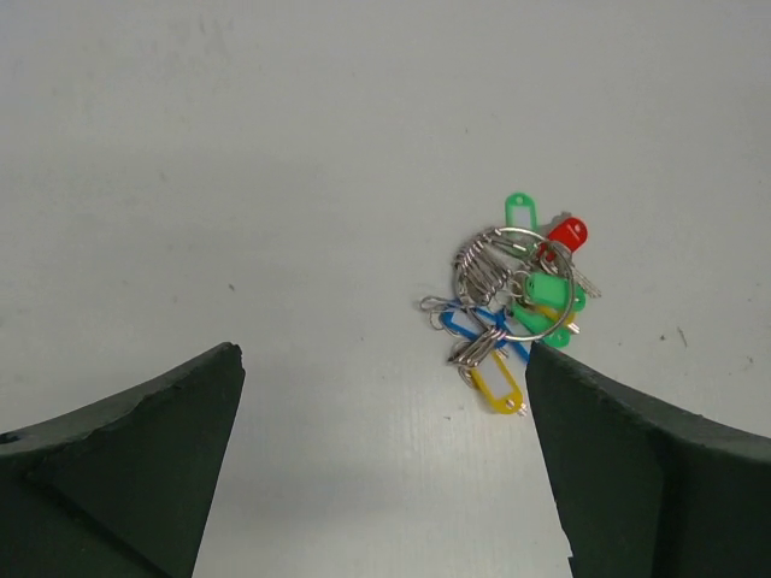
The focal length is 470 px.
The gap between the jaw tips and the red-tagged key at (571, 231) is about 0.246 m.
